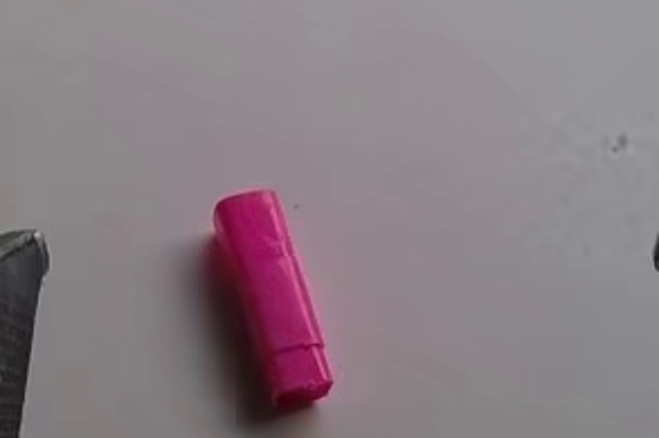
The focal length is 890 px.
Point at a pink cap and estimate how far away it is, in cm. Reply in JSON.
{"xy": [271, 299], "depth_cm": 14.0}
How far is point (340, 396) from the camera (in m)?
0.142
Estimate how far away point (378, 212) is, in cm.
15.9
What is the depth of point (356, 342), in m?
0.146
